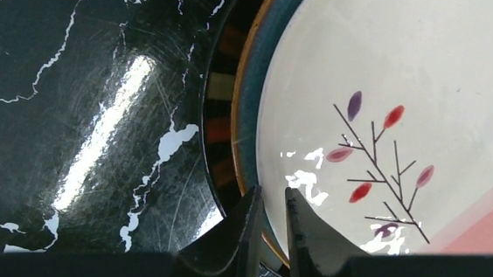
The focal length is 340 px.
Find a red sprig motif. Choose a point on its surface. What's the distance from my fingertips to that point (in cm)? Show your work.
Where the fingertips would meet: at (276, 195), depth ≈ 14.9 cm
Red sprig motif: at (393, 117), depth ≈ 16.4 cm
Ahead = object depth - fingertip depth = 16.4 - 14.9 = 1.5 cm
Right of the fingertips ≈ 5.6 cm
Down from the fingertips ≈ -3.5 cm
Straight-line distance = sqrt(ahead^2 + right^2 + down^2) = sqrt(1.5^2 + 5.6^2 + (-3.5)^2) = 6.8 cm
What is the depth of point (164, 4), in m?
0.166
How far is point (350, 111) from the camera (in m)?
0.160
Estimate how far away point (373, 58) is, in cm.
15.5
